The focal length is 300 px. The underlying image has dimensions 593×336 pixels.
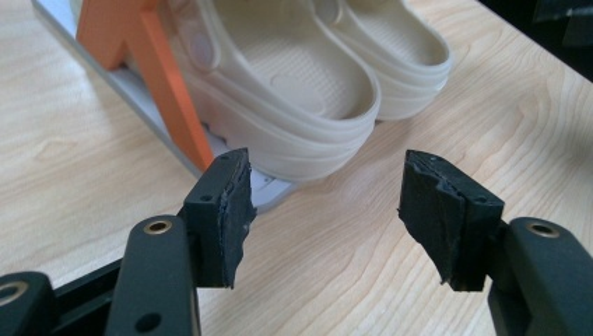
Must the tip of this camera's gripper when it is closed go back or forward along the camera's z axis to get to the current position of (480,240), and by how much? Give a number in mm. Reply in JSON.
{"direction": "back", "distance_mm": 38}

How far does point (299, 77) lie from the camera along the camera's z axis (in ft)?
0.654

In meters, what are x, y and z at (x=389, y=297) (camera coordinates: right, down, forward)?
(0.055, 0.077, 0.180)

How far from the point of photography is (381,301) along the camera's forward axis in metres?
0.177

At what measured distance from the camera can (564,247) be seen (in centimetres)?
6.2

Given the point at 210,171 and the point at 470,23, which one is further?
the point at 470,23

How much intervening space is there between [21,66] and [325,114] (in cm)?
20.1

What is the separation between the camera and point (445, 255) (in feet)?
0.262

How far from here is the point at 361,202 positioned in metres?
0.212

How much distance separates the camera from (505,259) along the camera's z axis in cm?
7.0

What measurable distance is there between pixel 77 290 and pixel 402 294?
0.557ft

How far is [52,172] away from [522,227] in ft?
0.692

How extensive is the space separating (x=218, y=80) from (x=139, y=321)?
13.8cm

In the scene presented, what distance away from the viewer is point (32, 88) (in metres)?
0.191

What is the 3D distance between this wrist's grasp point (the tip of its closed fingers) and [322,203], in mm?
94

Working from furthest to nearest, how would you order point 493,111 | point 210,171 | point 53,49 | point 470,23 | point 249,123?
point 470,23 > point 493,111 > point 53,49 > point 249,123 > point 210,171

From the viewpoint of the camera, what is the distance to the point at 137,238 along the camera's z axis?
66 mm

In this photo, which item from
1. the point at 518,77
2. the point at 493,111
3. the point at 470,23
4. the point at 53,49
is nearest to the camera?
the point at 53,49

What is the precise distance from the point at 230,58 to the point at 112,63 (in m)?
0.087

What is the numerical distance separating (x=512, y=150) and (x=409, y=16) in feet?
0.541

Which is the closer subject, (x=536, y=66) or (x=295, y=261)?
(x=295, y=261)

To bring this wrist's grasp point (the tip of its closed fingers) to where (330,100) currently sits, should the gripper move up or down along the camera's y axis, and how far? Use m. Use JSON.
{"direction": "up", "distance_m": 0.045}

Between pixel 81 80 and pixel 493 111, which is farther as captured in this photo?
pixel 493 111

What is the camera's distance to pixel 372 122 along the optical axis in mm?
178

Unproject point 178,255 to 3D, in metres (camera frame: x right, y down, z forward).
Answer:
(-0.024, 0.018, 0.061)

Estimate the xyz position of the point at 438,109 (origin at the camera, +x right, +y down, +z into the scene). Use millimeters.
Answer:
(139, -57, 297)

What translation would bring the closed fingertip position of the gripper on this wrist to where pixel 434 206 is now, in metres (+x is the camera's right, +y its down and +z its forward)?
(0.029, 0.009, -0.026)
